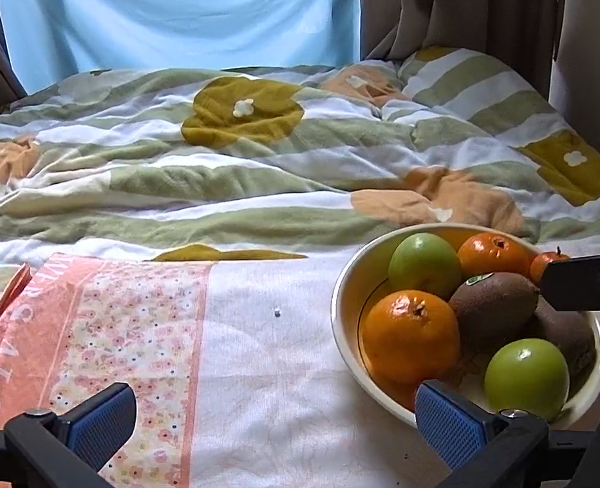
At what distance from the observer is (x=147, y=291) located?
0.376 meters

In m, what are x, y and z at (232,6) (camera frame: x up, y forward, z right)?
(0.747, 1.364, -0.200)

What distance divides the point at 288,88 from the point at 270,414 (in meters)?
0.815

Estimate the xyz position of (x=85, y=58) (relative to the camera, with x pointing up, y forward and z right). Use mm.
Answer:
(626, 1399, -697)

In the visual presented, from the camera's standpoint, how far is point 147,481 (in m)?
0.251

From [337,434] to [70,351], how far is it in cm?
20.8

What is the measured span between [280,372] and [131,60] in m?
1.402

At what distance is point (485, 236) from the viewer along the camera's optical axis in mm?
350

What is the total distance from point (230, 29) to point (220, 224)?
935 mm

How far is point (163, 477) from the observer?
9.99 inches

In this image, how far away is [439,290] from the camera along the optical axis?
1.064 feet

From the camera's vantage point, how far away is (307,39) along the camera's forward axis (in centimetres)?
144.4

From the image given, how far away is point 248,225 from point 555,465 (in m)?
0.664

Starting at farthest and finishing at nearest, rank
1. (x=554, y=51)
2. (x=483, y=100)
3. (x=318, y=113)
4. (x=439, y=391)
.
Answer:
(x=554, y=51) > (x=483, y=100) > (x=318, y=113) > (x=439, y=391)

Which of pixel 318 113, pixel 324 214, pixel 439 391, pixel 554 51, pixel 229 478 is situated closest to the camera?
pixel 439 391

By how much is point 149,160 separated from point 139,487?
74.5cm

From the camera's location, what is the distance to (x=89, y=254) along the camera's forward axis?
28.19 inches

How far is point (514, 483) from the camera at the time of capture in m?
0.076

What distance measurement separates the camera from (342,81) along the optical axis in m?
1.126

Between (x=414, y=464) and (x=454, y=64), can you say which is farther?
(x=454, y=64)

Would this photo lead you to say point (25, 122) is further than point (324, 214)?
Yes

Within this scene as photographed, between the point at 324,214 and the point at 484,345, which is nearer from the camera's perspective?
the point at 484,345

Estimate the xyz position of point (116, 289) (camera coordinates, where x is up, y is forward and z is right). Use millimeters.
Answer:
(-37, 377, -152)
